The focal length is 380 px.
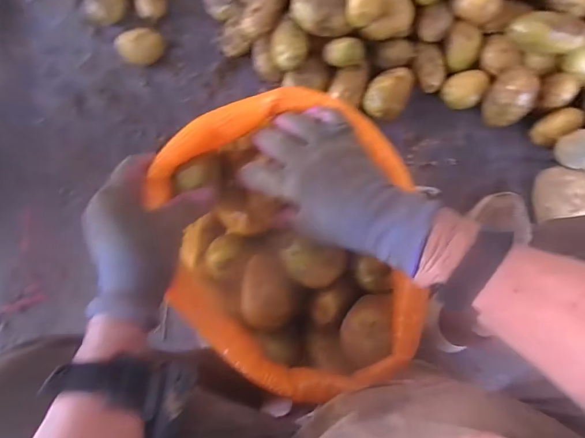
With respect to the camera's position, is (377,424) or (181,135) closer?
(377,424)

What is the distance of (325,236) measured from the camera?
1.007ft

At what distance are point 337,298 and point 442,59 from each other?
446 mm

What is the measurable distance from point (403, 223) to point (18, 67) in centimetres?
82.4

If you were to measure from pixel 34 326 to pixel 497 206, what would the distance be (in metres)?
0.857

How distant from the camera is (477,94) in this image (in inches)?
24.06

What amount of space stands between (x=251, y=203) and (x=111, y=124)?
463mm

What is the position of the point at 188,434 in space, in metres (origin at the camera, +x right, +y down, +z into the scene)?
(-0.090, 0.188, 0.332)

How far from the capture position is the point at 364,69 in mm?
617

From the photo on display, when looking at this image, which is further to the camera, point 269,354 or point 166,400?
point 269,354

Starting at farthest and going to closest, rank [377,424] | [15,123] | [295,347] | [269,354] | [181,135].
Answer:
[15,123] → [295,347] → [269,354] → [181,135] → [377,424]

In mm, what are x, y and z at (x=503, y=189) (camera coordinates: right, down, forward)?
(346, -49, 625)

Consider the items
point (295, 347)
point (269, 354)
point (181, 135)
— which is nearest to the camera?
point (181, 135)

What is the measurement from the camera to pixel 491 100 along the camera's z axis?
1.956ft

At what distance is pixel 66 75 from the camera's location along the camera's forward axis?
29.89 inches

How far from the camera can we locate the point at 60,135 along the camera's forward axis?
0.733m

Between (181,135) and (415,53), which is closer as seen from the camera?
(181,135)

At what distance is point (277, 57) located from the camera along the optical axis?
61.3 centimetres

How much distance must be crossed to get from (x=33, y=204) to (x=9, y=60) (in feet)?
0.934

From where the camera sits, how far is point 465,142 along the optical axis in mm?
637

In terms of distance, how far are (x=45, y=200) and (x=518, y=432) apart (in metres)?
0.792

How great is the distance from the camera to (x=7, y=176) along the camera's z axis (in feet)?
2.426

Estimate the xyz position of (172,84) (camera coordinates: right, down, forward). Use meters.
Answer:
(-0.226, -0.253, 0.717)
